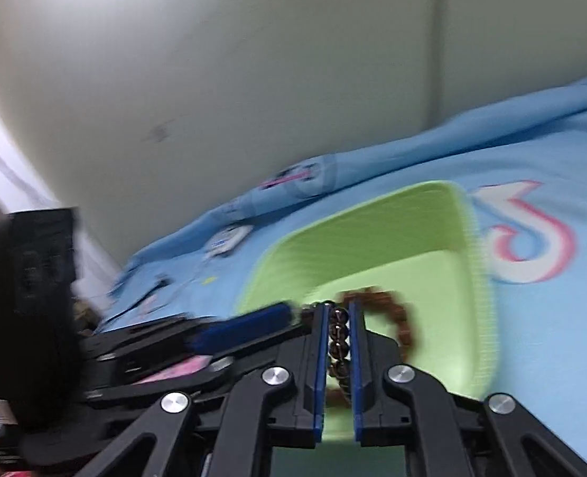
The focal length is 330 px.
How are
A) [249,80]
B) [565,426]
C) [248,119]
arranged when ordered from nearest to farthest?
[565,426] < [249,80] < [248,119]

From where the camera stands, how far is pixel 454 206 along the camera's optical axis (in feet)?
0.637

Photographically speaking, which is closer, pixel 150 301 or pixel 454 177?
pixel 454 177

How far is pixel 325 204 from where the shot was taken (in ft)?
1.267

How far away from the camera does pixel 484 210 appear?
22.6 cm

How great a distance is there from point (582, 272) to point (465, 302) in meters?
0.081

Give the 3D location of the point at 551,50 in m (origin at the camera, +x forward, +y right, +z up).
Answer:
(0.207, 0.253, 0.192)

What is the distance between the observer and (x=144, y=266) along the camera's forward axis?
73.3cm

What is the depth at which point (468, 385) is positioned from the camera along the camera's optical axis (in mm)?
140

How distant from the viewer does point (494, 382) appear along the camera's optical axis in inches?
5.42

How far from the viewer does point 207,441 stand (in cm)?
6.8

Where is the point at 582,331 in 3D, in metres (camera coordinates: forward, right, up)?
(0.117, 0.153, -0.053)

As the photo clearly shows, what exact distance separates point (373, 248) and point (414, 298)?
0.059 metres

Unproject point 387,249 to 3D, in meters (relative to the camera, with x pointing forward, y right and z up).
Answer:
(0.253, 0.075, -0.009)

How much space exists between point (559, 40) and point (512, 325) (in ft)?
0.948

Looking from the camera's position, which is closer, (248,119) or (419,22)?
(419,22)

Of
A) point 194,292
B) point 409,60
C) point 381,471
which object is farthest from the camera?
point 194,292

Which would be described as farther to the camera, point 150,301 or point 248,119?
point 150,301

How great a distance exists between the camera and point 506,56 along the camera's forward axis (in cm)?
23.7

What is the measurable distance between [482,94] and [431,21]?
0.095 meters

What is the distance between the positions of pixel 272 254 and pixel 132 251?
2.100 feet

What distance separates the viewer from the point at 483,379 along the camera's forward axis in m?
0.101

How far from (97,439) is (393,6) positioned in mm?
380
